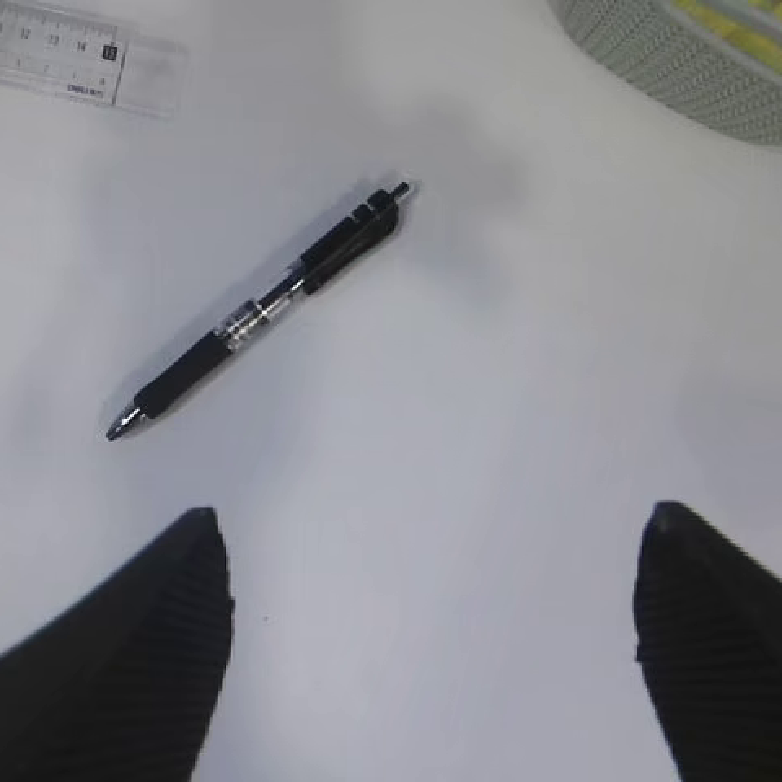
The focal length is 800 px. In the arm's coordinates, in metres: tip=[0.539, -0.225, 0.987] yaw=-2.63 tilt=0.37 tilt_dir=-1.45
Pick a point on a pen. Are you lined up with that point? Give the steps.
Pen: pixel (264, 308)
Going straight down, the gripper lands at: (345, 383)
Error right in the image ≈ -0.030 m
Error up in the image ≈ 0.030 m
Image right, in the arm's axes = (cos(yaw), sin(yaw)) = (cos(-2.63), sin(-2.63)) = (-0.872, -0.490)
Image up, in the arm's axes = (-sin(yaw), cos(yaw)) = (0.490, -0.872)
Move = error right · image right + error up · image up = -0.030 · (-0.872, -0.490) + 0.030 · (0.490, -0.872) = (0.041, -0.011) m
Goal = tip + move = (0.539, -0.225) + (0.041, -0.011) = (0.580, -0.236) m
Length of the move = √(0.041² + (-0.011)²) = 0.042 m
Lined up (within 0.02 m)? 0.042 ≥ 0.02, so no
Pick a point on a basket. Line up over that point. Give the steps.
Basket: pixel (696, 83)
Going straight down, the gripper lands at: (345, 383)
Error right in the image ≈ 0.127 m
Error up in the image ≈ 0.112 m
Image right, in the arm's axes = (cos(yaw), sin(yaw)) = (cos(-2.63), sin(-2.63)) = (-0.872, -0.490)
Image up, in the arm's axes = (-sin(yaw), cos(yaw)) = (0.490, -0.872)
Move = error right · image right + error up · image up = 0.127 · (-0.872, -0.490) + 0.112 · (0.490, -0.872) = (-0.056, -0.160) m
Goal = tip + move = (0.539, -0.225) + (-0.056, -0.160) = (0.483, -0.385) m
Length of the move = √((-0.056)² + (-0.160)²) = 0.170 m
Lined up before the move (within 0.02 m)? 0.170 ≥ 0.02, so no
